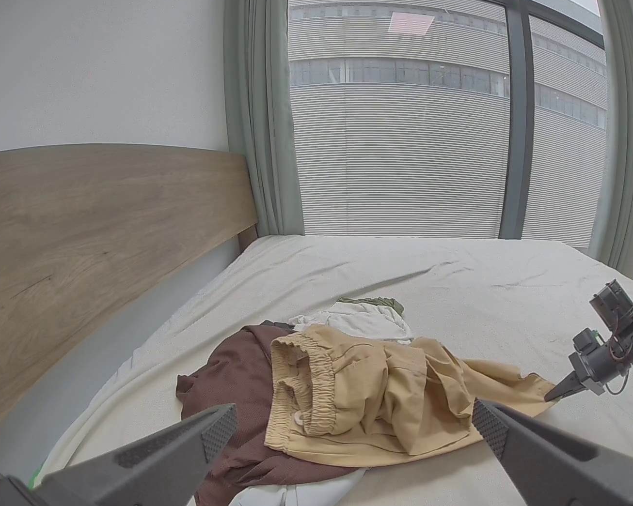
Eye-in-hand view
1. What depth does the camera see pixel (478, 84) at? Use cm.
119cm
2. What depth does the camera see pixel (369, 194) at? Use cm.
146cm
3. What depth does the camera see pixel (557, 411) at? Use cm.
26cm
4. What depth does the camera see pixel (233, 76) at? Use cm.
119cm
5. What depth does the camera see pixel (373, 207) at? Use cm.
148cm
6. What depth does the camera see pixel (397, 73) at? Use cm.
126cm
